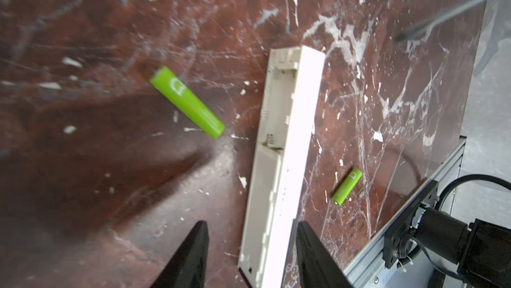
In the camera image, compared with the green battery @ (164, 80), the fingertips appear lower.
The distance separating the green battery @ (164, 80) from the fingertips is 3 in.
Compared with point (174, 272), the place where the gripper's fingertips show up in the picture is higher.
